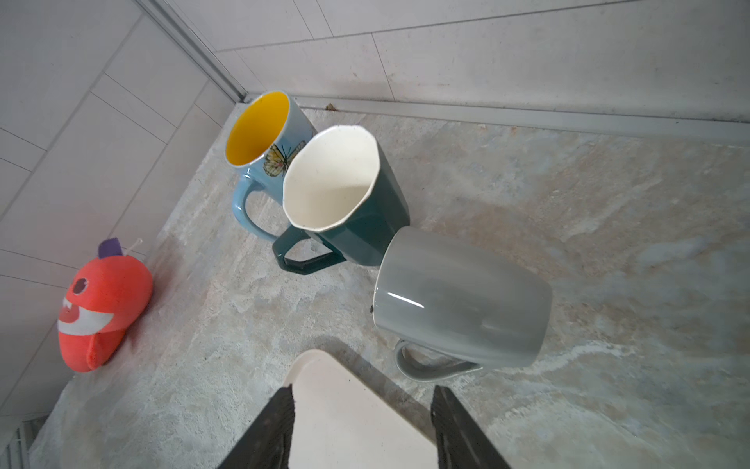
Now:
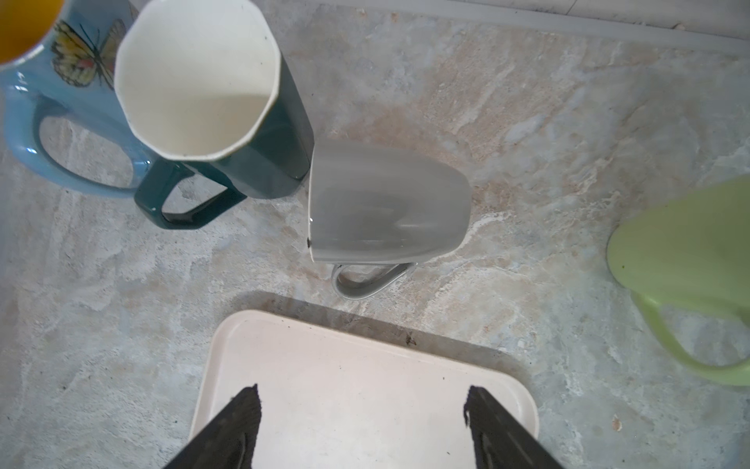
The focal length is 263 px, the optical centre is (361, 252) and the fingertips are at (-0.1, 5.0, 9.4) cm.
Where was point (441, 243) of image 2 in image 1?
[506, 353]
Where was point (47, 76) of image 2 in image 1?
[259, 170]
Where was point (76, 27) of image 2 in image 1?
[279, 146]
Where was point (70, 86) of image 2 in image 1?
[268, 176]
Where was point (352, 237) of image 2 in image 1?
[410, 315]
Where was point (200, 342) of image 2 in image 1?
[285, 363]
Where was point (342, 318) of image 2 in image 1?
[398, 394]
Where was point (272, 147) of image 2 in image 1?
[363, 228]
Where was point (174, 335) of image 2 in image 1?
[272, 350]
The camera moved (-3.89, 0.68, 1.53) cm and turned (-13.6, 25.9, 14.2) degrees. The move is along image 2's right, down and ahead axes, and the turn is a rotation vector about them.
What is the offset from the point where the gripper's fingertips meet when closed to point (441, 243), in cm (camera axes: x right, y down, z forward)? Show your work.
Same point in image 1: (506, 353)
Lens distortion: small
With the camera's turn undone = (506, 353) rotated by (13.6, -25.9, -14.2) degrees = (381, 259)
Disparity in x = 381 - 441 = -60 px
Pixels from centre = 381 - 361 = 20 px
Depth = (focal length * move right - pixels from centre * move ahead) / disparity = (263 * (-3.89) - 20 * 1.53) / (-60) = (-1023.07 - 30.6) / (-60) = -1053.67 / (-60) = 17.6 cm
Right of the camera = (x - centre x) * depth / focal length = (441 - 361) * 17.6 / 263 = 5.4 cm
Down from the camera = (y - centre y) * depth / focal length = (243 - 252) * 17.6 / 263 = -0.6 cm
From the fingertips = (right, down, depth) - fingertips = (5.4, -0.6, 17.6) - (-0.1, 5.0, 9.4) = (5.5, -5.6, 8.2) cm
If I closed now, would that point be between the fingertips? no
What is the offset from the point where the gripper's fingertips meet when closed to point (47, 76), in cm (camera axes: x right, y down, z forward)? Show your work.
Same point in image 1: (259, 170)
Lens distortion: small, but non-square pixels can throw off triangulation
Depth by eye ~ 14.0 cm
Right of the camera ~ -16.7 cm
Down from the camera ~ -8.9 cm
From the fingertips = (right, down, depth) - fingertips = (-16.7, -8.9, 14.0) - (-0.1, 5.0, 9.4) = (-16.6, -13.9, 4.6) cm
If I closed now, would that point be between the fingertips? no
